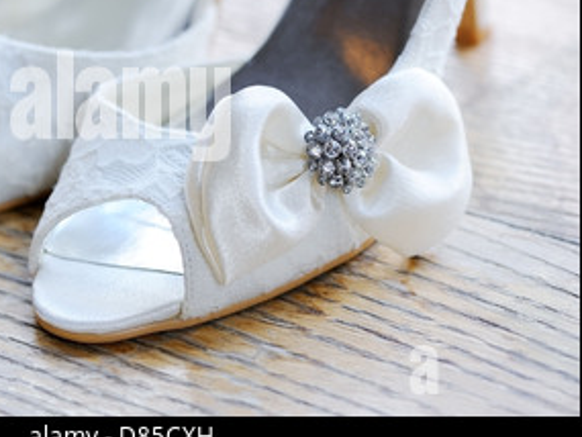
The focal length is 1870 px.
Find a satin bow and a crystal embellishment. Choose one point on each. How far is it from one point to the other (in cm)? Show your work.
Satin bow: at (295, 197), depth ≈ 48.4 cm
Crystal embellishment: at (342, 150), depth ≈ 48.1 cm
Gap across the image ≈ 1.7 cm
Depth gap = 48.4 - 48.1 = 0.3 cm
Distance = √(gap across the image² + depth gap²) = √(1.7² + 0.3²) = 1.7 cm
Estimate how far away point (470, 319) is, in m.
0.510
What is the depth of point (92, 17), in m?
0.605
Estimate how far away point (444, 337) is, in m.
0.503
